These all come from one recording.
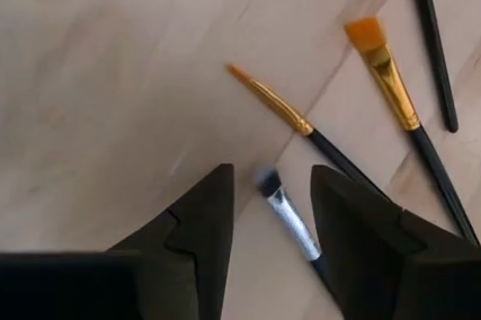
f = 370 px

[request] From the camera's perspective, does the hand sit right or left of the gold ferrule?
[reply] left
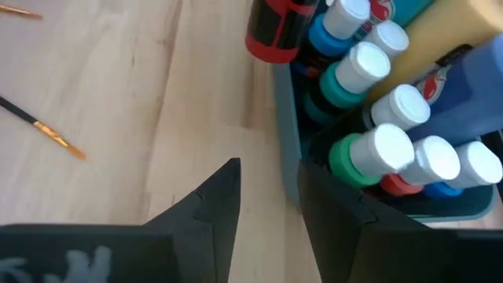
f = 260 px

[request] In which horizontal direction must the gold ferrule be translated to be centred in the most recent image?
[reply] right
